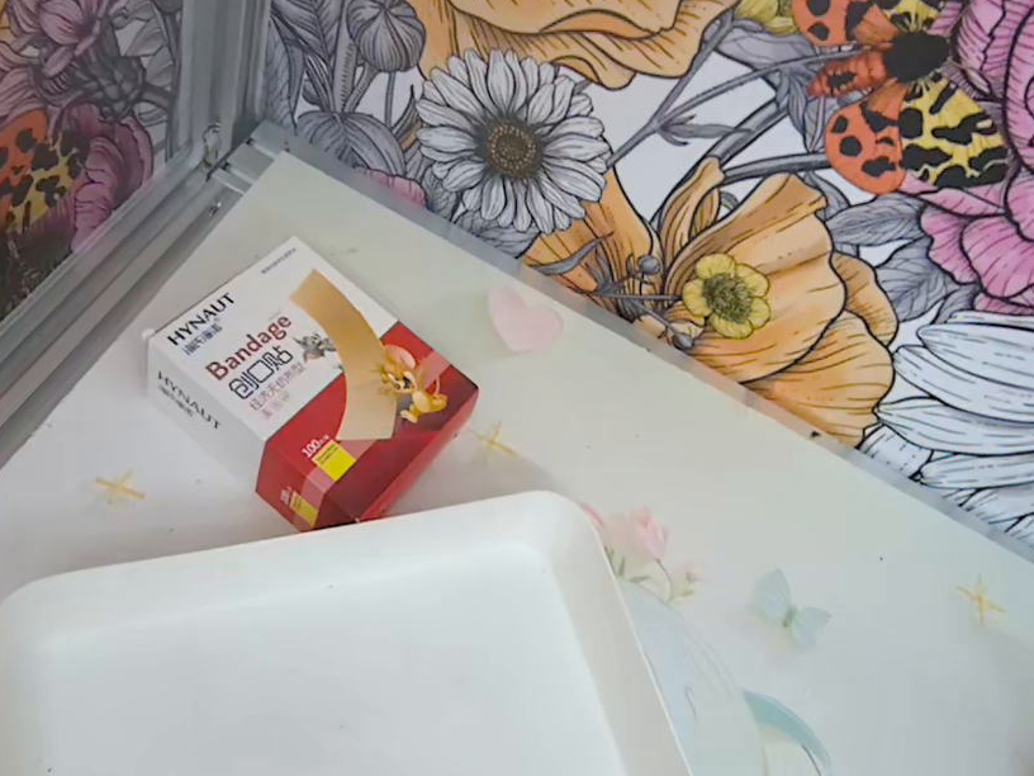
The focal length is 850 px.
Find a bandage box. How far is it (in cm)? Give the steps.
Position in the image: (307, 386)
Edges: (207, 297), (412, 481)
Apparent size = √((412 - 207)² + (481 - 297)²) = 275 px
Real size ≈ 13.5 cm
Depth = focal length × real size / apparent size = 850 × 13.5 / 275 = 41.7 cm
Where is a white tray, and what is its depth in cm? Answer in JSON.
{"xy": [374, 698], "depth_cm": 38.8}
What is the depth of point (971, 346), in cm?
52.8
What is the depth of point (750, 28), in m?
0.453
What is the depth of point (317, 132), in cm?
60.5
